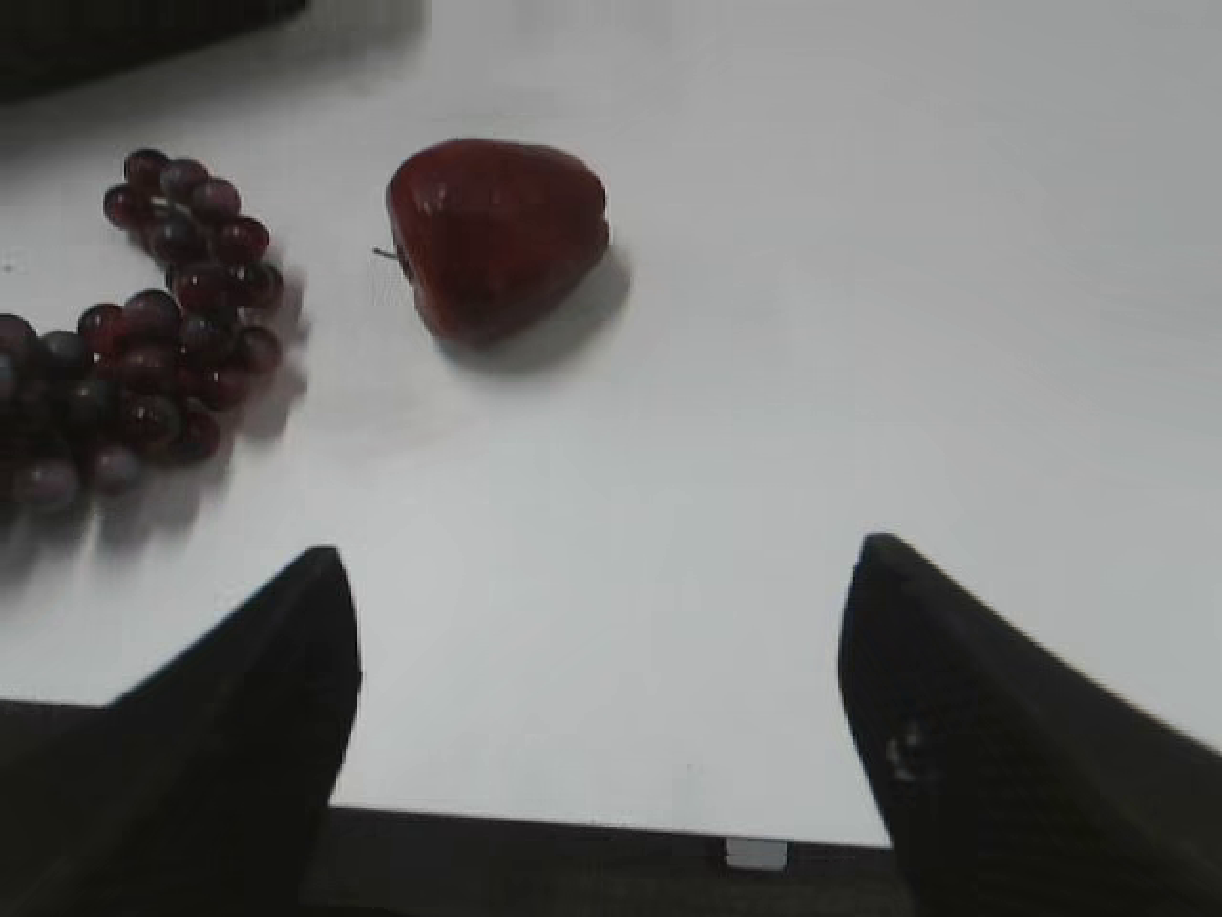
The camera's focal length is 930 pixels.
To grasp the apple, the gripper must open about 3.1 inches.
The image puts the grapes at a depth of 12.4 inches.
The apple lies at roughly 12.3 inches from the camera.
